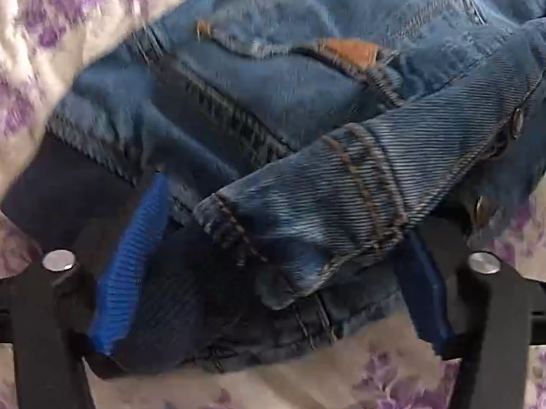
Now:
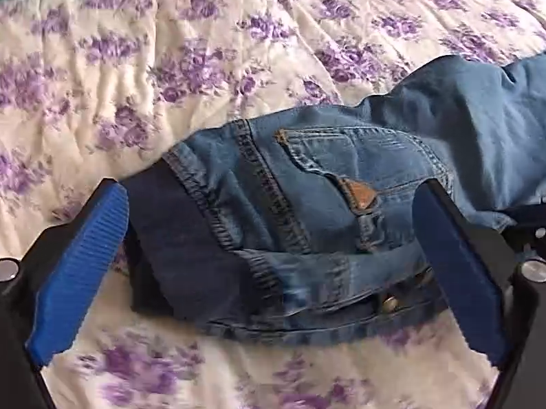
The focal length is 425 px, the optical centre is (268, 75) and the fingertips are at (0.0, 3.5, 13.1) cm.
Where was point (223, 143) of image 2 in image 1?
[124, 70]
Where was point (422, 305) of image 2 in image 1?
[518, 188]
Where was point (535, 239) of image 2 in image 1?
out of view
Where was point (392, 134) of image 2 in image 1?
out of view
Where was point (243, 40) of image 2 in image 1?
out of view
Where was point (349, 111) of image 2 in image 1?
out of view
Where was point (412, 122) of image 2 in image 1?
out of view
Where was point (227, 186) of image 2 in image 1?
[148, 126]
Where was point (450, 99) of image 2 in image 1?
out of view
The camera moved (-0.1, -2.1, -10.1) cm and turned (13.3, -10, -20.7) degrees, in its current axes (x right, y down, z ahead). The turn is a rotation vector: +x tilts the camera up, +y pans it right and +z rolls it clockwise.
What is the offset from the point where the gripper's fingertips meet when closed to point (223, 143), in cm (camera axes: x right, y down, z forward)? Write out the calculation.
Same point in image 1: (124, 70)
Lens distortion: too large to triangulate
Depth ≈ 25.2 cm
Right of the camera = (x - centre x) × depth / focal length = (223 - 268) × 25.2 / 425 = -2.7 cm
Down from the camera = (y - centre y) × depth / focal length = (143 - 75) × 25.2 / 425 = 4.0 cm
From the fingertips = (right, down, depth) - fingertips = (-2.7, 4.0, 25.2) - (0.0, 3.5, 13.1) = (-2.7, 0.5, 12.1) cm
Between the fingers? no
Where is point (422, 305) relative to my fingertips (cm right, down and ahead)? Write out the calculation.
Same point in image 1: (518, 188)
Lens distortion: large, but it has little effect on this depth
Corrected for the turn = (518, 188) rotated by (-13.3, 10, 20.7) degrees = (577, 449)
Disparity in x = 577 - 422 = 155 px
Pixels from centre = 577 - 268 = 309 px
Depth = (focal length × move right - pixels from centre × move ahead) / disparity = (425 × (-0.1) - 309 × (-10.1)) / 155 = (-42.5 - (-3120.9)) / 155 = 3078.4 / 155 = 19.9 cm
Right of the camera ≈ 8.5 cm
Down from the camera ≈ 12.7 cm
From the fingertips = (right, down, depth) - fingertips = (8.5, 12.7, 19.9) - (0.0, 3.5, 13.1) = (8.5, 9.2, 6.8) cm
Between the fingers? no
